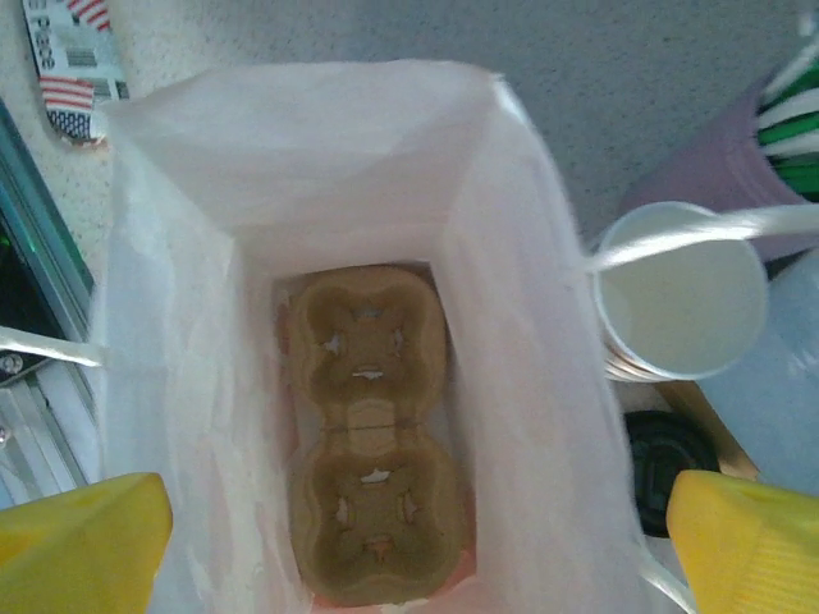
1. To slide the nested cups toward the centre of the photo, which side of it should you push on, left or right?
right
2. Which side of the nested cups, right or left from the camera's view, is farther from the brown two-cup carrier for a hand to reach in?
right
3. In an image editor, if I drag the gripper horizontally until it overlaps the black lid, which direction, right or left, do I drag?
right
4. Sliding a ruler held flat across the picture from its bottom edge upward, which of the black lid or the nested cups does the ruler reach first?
the black lid
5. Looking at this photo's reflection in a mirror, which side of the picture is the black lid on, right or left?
left
